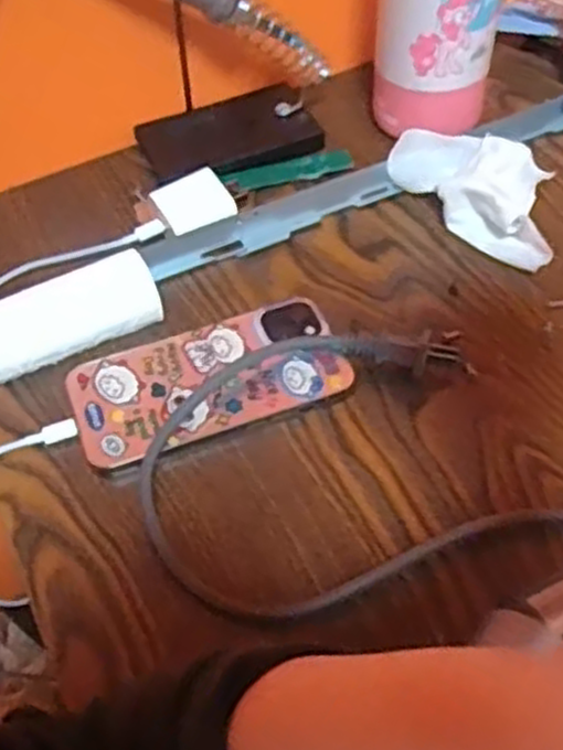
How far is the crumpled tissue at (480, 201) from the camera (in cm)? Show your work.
Edge pixels: (391, 150), (552, 258)
Physical size across the view ≈ 11.7 cm
Size in the image = sqrt((552 - 391)^2 + (258 - 150)^2) = 194 px
Focal length ≈ 850 px
Distance from the camera = focal length * physical size / size in the image = 850 * 11.7 / 194 = 51.3 cm
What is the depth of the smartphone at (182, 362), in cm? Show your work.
Edge pixels: (81, 448), (346, 358)
Physical size across the view ≈ 15.1 cm
Size in the image = sqrt((346 - 81)^2 + (448 - 358)^2) = 280 px
Distance from the camera = focal length * physical size / size in the image = 850 * 15.1 / 280 = 45.8 cm
